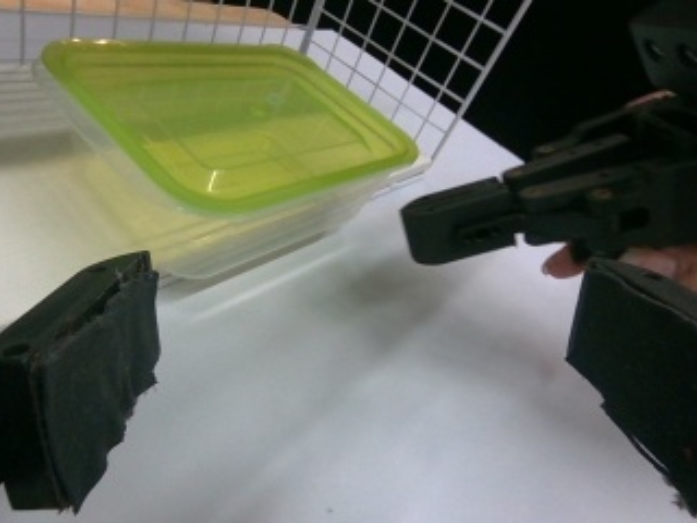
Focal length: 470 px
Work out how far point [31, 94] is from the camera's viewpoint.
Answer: Its depth is about 23 centimetres.
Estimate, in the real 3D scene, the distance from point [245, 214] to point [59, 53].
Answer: Roughly 10 centimetres in a straight line.
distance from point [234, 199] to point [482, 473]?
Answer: About 15 centimetres apart.
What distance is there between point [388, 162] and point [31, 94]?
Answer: Just about 18 centimetres.
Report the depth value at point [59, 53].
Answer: Estimated at 17 centimetres.
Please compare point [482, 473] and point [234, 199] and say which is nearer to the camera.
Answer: I'd say point [234, 199].
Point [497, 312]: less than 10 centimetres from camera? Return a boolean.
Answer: false
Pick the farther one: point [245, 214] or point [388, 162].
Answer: I'd go with point [388, 162].
